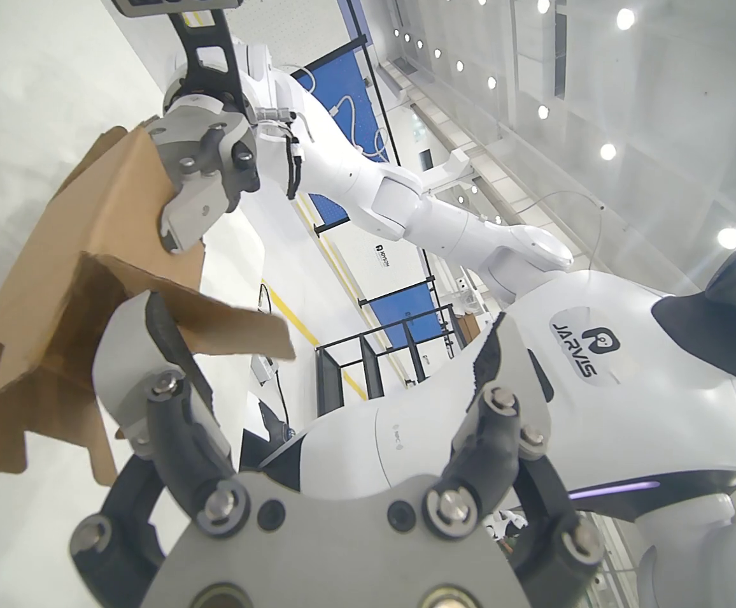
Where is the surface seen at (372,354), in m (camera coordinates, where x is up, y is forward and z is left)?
(-0.377, 2.295, -0.034)

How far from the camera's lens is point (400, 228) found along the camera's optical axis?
51.1 cm

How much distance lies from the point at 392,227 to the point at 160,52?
2145mm

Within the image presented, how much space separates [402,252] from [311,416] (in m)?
2.40

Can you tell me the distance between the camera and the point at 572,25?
10.986ft

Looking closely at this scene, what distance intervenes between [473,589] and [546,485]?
3.3 cm

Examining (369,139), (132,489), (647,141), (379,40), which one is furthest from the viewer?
(379,40)

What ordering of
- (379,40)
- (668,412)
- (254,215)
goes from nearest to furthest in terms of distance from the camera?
1. (668,412)
2. (254,215)
3. (379,40)

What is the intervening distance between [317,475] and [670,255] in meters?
4.63

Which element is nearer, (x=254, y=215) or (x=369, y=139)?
(x=254, y=215)

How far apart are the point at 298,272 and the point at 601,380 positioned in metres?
2.46

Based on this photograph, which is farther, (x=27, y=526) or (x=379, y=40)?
(x=379, y=40)

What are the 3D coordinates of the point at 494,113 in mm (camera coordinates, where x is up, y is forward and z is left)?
(3264, 5267, -2177)

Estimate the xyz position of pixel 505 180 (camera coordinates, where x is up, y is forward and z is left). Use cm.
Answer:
(212.2, 536.8, -236.3)

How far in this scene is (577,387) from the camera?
1.107 feet

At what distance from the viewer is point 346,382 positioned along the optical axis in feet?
9.22

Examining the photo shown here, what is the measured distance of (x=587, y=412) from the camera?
1.076 feet

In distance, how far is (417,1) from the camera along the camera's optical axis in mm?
5257

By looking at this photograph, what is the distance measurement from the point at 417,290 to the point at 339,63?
247.9 centimetres

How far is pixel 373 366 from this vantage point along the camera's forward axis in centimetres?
223.4

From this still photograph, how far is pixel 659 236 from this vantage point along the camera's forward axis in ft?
11.46

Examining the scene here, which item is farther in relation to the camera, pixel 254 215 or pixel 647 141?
pixel 647 141

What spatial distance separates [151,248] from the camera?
121mm
